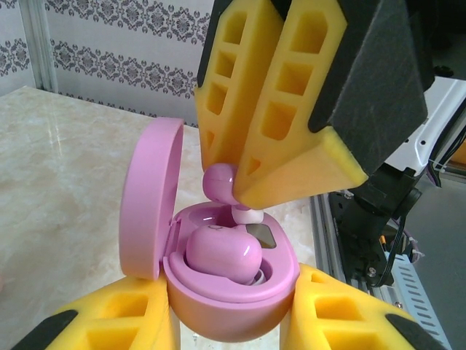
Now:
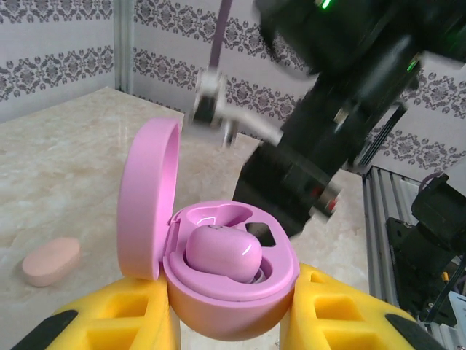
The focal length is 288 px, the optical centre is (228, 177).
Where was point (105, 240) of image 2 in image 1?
[33, 260]
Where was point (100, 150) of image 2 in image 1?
[22, 159]
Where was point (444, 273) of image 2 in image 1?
[381, 236]
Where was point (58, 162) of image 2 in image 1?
out of view
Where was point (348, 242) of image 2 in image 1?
[294, 221]
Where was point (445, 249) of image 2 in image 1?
[380, 215]
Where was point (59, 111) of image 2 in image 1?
out of view
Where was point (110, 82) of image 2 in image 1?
[28, 80]
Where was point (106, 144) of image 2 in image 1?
[29, 151]
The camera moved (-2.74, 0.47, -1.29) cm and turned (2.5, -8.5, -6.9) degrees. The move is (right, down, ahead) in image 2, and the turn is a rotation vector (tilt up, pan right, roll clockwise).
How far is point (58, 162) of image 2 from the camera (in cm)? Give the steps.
In image 1: out of view, so can't triangulate
Estimated depth ≈ 48.6 cm
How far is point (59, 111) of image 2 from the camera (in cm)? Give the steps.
In image 1: out of view, so can't triangulate
Estimated depth ≈ 63.0 cm
